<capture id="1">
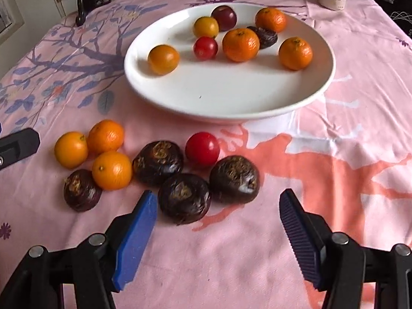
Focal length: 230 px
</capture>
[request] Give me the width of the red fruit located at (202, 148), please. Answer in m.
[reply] 0.029 m
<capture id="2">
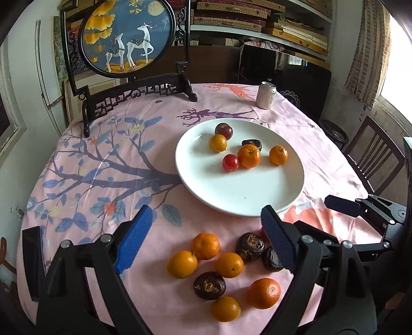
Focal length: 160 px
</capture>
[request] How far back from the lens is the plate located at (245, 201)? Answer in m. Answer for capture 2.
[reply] 0.252 m
